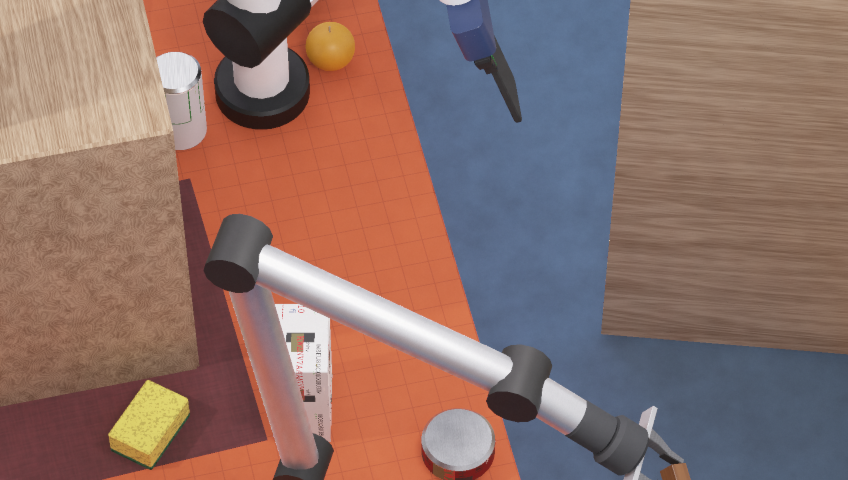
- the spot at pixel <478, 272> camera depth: 4.48 meters.
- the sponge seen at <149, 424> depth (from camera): 3.42 meters.
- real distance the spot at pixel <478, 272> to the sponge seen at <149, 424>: 1.14 meters.
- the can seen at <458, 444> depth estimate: 3.41 meters.
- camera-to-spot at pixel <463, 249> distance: 4.50 meters.
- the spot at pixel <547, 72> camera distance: 4.70 meters.
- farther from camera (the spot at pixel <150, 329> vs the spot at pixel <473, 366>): The spot at pixel <150, 329>.
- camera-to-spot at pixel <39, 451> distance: 3.44 meters.
